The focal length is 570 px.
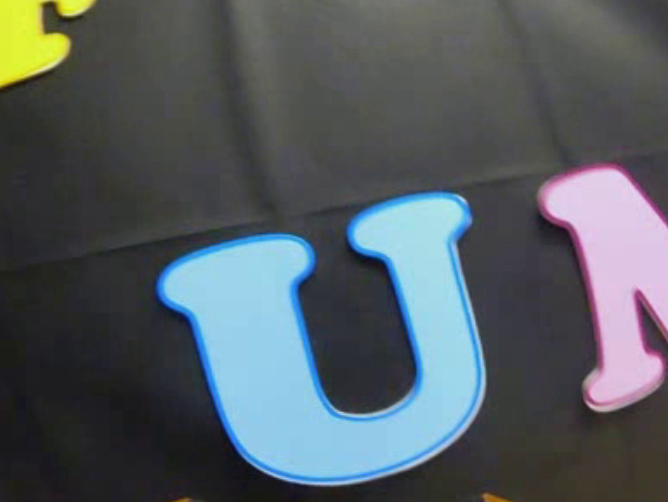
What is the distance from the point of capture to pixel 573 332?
1.981 feet

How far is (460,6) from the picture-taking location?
60.1 cm

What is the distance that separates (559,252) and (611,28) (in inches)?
13.69

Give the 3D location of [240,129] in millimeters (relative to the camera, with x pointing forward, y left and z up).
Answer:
(578, 101, 148)

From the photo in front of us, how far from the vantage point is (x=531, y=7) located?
23.63 inches

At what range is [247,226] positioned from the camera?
574 mm

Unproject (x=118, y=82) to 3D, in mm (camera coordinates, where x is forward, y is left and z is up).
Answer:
(582, 249, 221)

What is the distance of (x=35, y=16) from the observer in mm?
586

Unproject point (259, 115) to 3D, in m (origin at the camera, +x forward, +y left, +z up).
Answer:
(0.577, 0.080, 0.165)

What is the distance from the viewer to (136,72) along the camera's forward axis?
58.4 cm

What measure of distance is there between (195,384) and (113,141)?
0.32 metres

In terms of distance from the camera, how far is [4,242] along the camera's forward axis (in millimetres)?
563

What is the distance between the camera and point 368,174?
581mm

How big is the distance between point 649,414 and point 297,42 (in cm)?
67.4

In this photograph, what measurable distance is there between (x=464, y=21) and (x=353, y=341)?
0.44m

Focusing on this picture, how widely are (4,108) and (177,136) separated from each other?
238 mm

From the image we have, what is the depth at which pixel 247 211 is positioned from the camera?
1.887ft

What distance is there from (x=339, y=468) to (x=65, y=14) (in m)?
0.70
